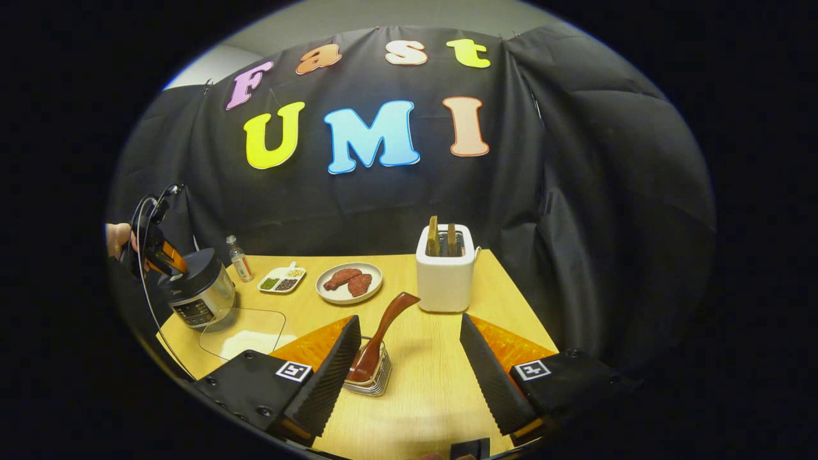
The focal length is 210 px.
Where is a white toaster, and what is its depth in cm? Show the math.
Pixel: (445, 275)
Endpoints: (416, 262), (473, 271)
Span in pixels = sqrt((473 - 416)^2 + (271 - 262)^2) = 58 px
Actual span ≈ 11.2 cm
Distance from the camera = focal length * actual span / span in pixels = 210 * 11.2 / 58 = 40.6 cm
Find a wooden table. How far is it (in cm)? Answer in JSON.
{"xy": [441, 377], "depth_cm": 24.8}
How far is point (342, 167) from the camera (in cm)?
71.2
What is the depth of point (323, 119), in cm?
63.7
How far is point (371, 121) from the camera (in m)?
0.665
